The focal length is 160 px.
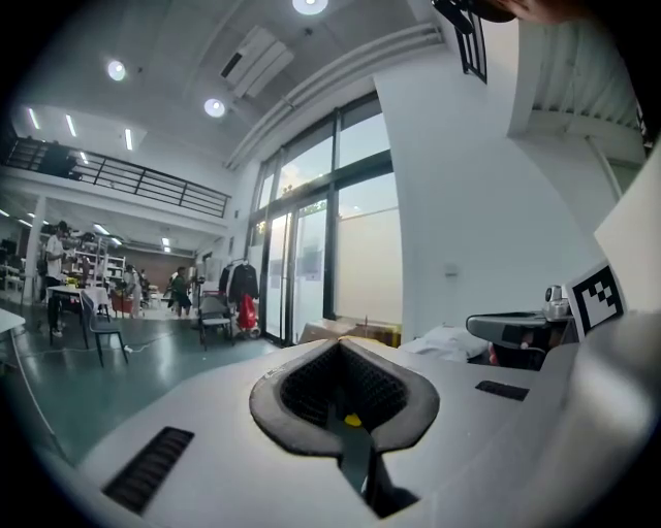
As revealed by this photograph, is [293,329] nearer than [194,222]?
Yes

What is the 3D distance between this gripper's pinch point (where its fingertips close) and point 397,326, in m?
1.613

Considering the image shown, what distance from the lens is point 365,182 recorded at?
1961 millimetres

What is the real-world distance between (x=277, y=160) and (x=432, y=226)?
3940 millimetres

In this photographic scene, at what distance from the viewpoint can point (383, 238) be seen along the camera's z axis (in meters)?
1.702

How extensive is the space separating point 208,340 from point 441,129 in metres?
4.359

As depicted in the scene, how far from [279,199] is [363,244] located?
202.7 cm

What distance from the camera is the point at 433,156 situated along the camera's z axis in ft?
3.732

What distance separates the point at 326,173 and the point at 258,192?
100.70 inches

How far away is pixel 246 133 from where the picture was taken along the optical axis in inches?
146.08

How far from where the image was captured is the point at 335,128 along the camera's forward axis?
7.780ft

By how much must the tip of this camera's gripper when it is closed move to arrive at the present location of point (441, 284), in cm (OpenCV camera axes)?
(79.4, 12.8, 92.8)

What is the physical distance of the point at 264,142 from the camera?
3338mm

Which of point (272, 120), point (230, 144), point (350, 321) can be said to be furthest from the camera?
point (230, 144)

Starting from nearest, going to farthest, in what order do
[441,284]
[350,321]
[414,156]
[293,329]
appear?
1. [441,284]
2. [414,156]
3. [350,321]
4. [293,329]

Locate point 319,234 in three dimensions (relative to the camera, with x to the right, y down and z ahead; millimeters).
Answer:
(-217, -371, 2244)

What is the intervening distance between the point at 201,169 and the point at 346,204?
4762 millimetres

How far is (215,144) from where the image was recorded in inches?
138.05

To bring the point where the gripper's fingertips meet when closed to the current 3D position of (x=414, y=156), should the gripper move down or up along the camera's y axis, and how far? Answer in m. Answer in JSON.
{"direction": "up", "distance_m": 1.051}

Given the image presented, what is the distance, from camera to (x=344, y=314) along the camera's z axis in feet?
6.056

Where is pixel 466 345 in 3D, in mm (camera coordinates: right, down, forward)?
(456, 299, 406)

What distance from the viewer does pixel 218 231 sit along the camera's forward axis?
12.509 ft

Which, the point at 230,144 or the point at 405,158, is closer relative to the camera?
the point at 405,158

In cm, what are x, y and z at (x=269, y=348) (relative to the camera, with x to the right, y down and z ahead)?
(-107.8, 145.3, 226.6)

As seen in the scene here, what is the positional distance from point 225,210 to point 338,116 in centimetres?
405.0

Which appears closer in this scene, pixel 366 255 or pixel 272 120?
pixel 366 255

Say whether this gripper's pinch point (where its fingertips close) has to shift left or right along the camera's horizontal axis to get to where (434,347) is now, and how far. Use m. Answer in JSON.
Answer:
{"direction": "right", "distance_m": 0.338}
